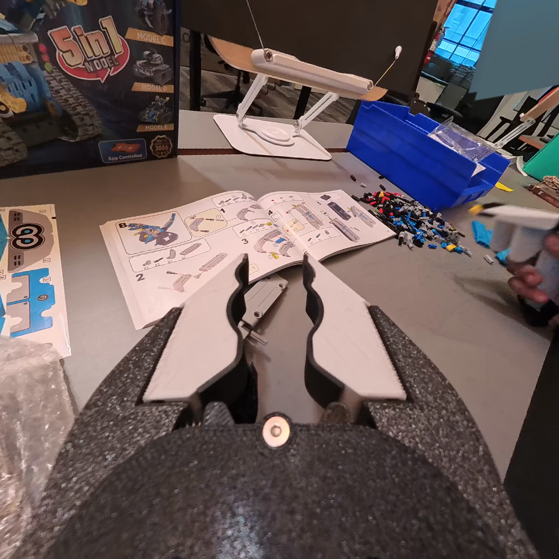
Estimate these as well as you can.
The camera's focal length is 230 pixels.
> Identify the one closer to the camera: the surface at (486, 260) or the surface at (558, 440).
The surface at (558, 440) is closest.
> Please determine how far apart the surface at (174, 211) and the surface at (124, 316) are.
About 13.0 centimetres.
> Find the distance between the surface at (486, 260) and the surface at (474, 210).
roughly 18.3 centimetres
